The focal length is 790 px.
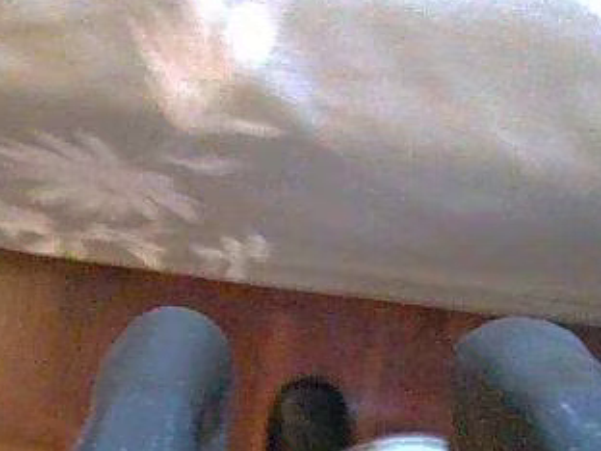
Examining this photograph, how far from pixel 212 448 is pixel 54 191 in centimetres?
30.3

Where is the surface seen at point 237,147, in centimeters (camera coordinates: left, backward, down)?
(2.3, -27.7, -2.7)

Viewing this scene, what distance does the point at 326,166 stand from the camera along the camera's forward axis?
0.282m

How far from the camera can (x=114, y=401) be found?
0.075 m

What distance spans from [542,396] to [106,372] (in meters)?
0.046

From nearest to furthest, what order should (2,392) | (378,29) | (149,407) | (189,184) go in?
(149,407), (378,29), (189,184), (2,392)

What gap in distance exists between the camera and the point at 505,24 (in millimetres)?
241

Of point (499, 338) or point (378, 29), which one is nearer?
point (499, 338)

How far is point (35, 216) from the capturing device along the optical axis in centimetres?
39.9

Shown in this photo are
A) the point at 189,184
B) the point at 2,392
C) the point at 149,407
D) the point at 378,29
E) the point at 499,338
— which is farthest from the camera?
the point at 2,392

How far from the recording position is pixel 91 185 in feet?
1.130

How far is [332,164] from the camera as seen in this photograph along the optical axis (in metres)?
0.279

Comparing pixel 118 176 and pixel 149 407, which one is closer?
pixel 149 407

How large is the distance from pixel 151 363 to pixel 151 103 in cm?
19.4

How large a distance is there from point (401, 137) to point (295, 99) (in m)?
0.037

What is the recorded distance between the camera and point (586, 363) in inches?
3.36

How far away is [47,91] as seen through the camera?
266mm

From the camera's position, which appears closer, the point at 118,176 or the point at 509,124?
the point at 509,124

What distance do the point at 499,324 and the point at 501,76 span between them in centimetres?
16.4

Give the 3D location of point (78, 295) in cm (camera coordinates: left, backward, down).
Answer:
(19.0, -65.0, 6.0)

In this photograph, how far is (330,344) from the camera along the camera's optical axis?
0.652 m

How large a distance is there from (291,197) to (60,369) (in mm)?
404

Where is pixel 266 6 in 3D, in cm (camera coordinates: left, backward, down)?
(1.1, -24.5, -6.6)
